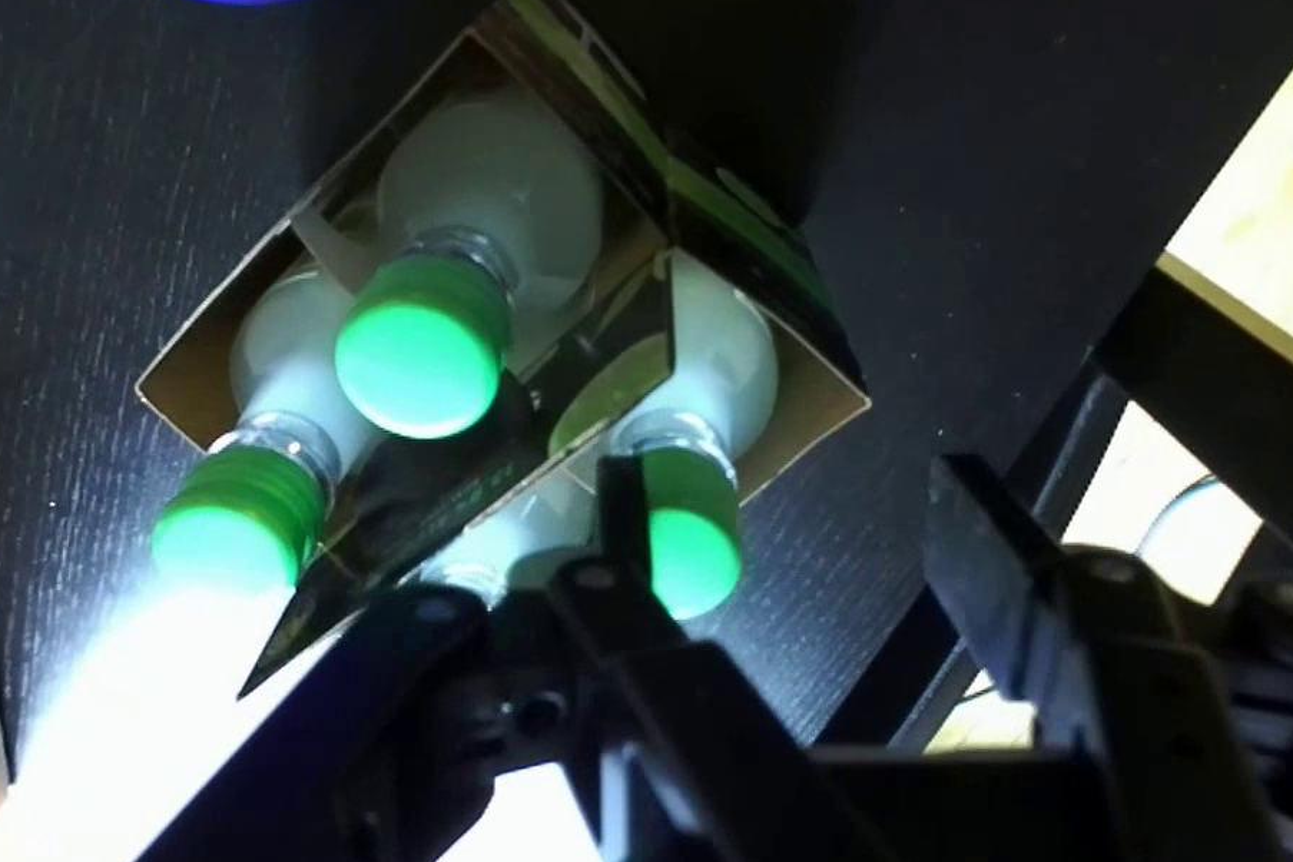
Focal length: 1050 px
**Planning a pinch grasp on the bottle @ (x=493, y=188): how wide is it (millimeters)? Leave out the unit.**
40

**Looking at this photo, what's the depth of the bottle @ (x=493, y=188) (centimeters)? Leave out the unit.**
20

